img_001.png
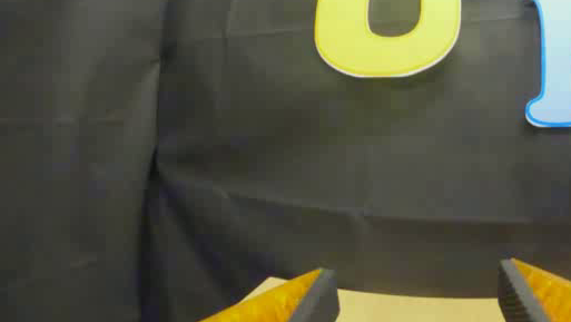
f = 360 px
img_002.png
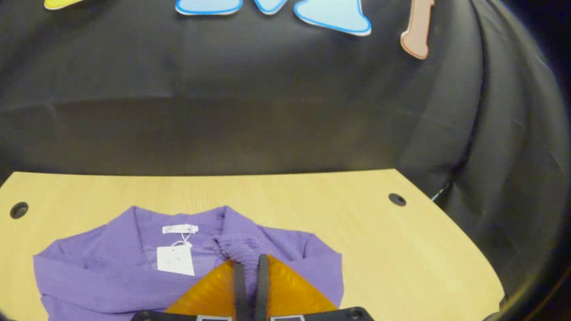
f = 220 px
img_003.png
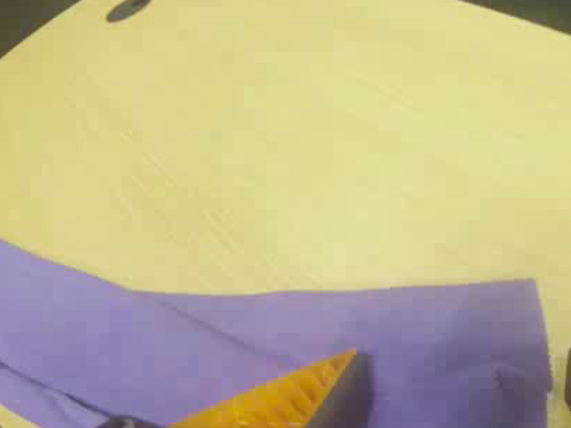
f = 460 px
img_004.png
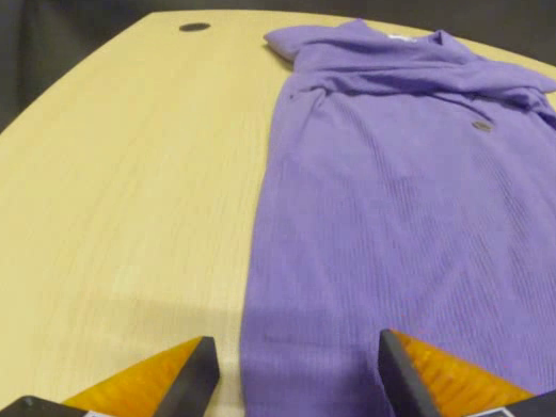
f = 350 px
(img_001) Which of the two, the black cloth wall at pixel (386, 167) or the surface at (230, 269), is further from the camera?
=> The surface at (230, 269).
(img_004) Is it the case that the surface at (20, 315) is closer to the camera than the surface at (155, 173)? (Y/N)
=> Y.
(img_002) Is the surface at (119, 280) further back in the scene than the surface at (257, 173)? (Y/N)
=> N.
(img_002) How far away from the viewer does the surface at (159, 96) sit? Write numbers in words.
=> Three hundred thirty-five millimetres.
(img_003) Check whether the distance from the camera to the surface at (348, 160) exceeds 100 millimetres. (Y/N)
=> Y.
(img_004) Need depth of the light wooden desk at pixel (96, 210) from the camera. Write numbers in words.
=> Two hundred twenty-nine millimetres.
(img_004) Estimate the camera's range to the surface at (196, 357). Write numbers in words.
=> One hundred twenty-six millimetres.
